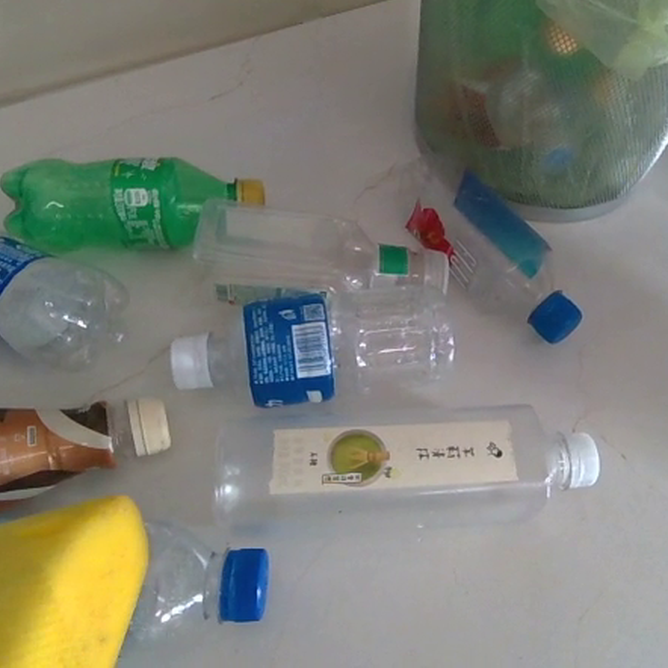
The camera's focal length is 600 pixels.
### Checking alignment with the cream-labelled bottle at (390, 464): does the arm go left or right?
Left.

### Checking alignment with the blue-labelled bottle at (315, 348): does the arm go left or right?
Left.

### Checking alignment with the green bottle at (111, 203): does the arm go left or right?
Left.

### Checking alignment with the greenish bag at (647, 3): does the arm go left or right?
Right.

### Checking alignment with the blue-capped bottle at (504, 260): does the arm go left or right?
Right.

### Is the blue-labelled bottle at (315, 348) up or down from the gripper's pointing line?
Down.

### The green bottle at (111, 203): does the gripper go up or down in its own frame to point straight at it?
Down.

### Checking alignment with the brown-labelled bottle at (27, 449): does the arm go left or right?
Left.

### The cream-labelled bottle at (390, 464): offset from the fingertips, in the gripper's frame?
Left 0.018 meters, then down 0.129 meters, then forward 0.164 meters.

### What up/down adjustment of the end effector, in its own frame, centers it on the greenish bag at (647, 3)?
Up 0.080 meters.

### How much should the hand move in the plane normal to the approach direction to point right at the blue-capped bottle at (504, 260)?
Right 0.058 meters, then down 0.091 meters.

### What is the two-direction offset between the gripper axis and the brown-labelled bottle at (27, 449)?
Left 0.198 meters, then down 0.119 meters.

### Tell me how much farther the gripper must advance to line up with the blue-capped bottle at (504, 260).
0.345 meters.

